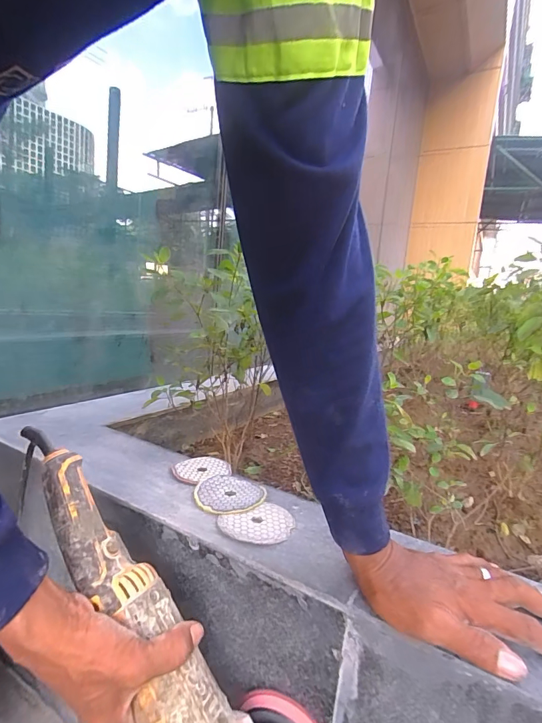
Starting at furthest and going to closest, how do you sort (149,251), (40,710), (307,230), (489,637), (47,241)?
(149,251)
(47,241)
(40,710)
(489,637)
(307,230)

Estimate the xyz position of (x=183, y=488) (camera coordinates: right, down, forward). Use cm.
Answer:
(-11.5, 16.7, 51.7)

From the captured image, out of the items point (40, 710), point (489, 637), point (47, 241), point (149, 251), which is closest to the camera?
point (489, 637)

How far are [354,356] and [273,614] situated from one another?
0.265m

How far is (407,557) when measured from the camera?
34.9cm

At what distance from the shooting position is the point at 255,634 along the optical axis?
0.387 metres

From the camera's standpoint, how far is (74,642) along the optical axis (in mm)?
282

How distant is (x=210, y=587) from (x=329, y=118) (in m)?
0.434

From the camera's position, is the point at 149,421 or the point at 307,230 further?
the point at 149,421

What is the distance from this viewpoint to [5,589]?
267 millimetres

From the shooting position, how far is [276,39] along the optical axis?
21.4 cm

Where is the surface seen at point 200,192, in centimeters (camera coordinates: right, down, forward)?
(-30.9, -73.5, 171.5)

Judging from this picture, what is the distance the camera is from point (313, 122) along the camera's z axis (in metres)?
0.236

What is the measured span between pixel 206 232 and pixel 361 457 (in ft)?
5.212

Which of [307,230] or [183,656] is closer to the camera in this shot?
[307,230]

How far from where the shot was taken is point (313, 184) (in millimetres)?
247

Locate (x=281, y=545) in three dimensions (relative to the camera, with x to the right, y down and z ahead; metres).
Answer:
(0.011, 0.193, 0.412)

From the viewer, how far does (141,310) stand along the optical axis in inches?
58.26

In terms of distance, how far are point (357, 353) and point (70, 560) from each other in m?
0.297

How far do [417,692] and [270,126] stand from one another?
427 millimetres

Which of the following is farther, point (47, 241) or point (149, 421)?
point (47, 241)

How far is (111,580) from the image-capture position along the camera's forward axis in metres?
0.333

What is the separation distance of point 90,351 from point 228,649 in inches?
46.21
